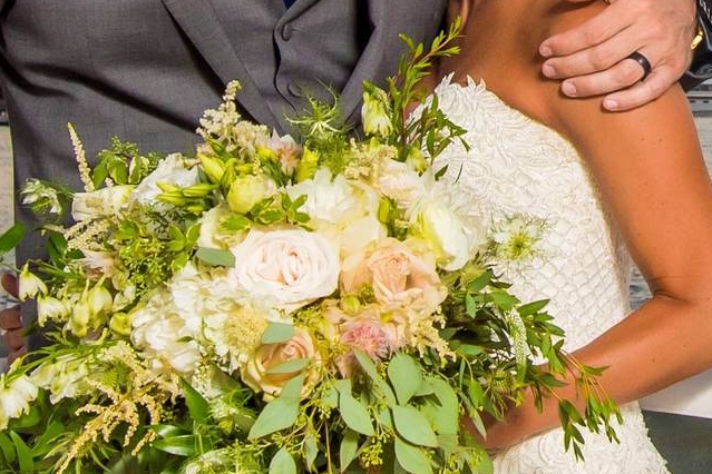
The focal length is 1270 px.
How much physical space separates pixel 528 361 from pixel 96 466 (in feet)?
1.31

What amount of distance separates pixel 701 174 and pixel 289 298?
67 centimetres

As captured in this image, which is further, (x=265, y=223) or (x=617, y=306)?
(x=617, y=306)

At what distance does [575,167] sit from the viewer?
1603 mm

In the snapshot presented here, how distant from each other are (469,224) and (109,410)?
1.17 feet

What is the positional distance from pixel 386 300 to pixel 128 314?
0.76ft

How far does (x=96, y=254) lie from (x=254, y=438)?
0.24 meters

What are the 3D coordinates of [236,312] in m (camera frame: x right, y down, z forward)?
(-0.10, 0.06, 1.05)

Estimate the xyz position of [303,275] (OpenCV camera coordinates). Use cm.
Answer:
(-4, 3, 106)

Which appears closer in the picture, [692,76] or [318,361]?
[318,361]

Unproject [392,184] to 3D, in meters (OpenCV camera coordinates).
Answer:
(0.03, -0.05, 1.12)

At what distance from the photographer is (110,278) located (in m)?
1.14

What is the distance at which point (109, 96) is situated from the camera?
1.50 metres

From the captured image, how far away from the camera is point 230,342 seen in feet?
3.43

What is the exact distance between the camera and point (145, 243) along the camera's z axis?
1111mm

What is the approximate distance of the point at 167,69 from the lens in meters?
1.50

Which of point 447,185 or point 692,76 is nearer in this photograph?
point 447,185

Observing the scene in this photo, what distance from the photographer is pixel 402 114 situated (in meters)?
1.23

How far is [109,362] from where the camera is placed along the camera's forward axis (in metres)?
1.10

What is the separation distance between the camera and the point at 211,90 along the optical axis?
1.52 metres

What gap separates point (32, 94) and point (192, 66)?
193 mm
